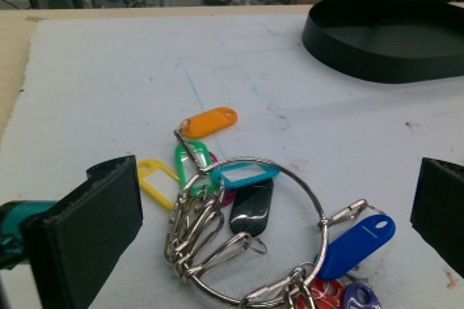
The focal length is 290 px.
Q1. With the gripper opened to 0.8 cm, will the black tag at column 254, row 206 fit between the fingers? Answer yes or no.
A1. No

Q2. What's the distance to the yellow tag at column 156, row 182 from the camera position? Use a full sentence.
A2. Along the camera's viewing axis, the yellow tag at column 156, row 182 is 17.3 cm out.

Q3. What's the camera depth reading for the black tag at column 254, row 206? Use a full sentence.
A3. By my estimate, the black tag at column 254, row 206 is 16.6 cm from the camera.

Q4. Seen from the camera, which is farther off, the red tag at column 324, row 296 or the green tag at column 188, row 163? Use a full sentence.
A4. Seen from the camera, of the red tag at column 324, row 296 and the green tag at column 188, row 163 the further one is the green tag.

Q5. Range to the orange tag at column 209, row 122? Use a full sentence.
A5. The camera depth at the orange tag at column 209, row 122 is 21.3 cm.

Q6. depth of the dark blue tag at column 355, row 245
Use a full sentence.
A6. In camera coordinates, the dark blue tag at column 355, row 245 has a depth of 14.4 cm.

